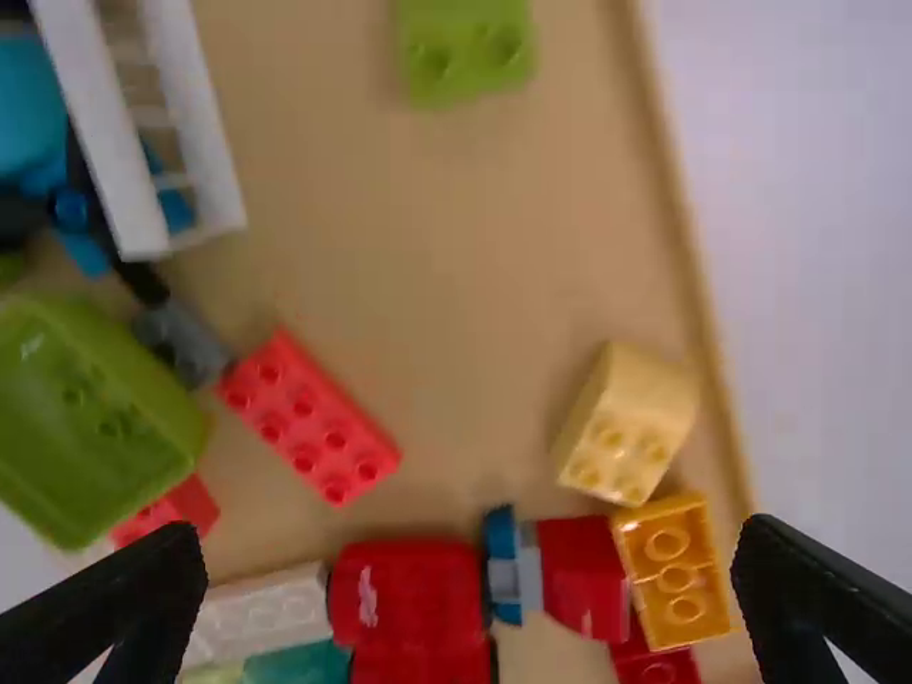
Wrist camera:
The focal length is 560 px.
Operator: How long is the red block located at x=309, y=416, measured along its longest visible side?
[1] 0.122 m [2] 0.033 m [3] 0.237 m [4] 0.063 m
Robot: [4] 0.063 m
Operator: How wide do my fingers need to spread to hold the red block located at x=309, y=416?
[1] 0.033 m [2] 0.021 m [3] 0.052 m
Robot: [1] 0.033 m
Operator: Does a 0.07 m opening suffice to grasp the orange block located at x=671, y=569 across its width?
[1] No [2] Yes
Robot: [2] Yes
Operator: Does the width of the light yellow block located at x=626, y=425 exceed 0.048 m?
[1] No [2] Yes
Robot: [1] No
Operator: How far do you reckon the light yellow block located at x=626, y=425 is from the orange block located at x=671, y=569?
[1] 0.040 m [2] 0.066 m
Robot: [2] 0.066 m
